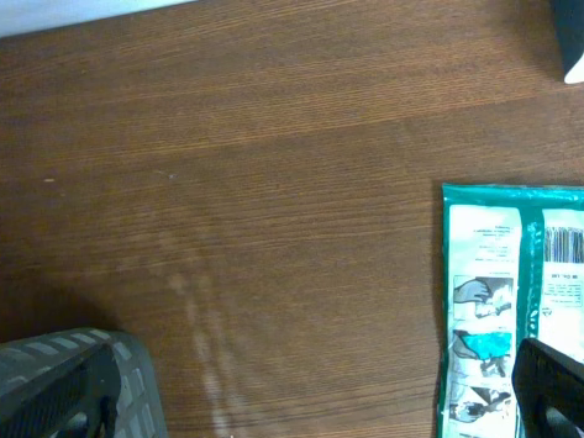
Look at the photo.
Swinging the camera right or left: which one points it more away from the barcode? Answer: Left
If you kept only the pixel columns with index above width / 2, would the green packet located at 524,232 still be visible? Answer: Yes
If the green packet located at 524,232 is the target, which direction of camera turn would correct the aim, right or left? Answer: Right
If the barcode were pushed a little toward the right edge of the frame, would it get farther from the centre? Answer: Yes
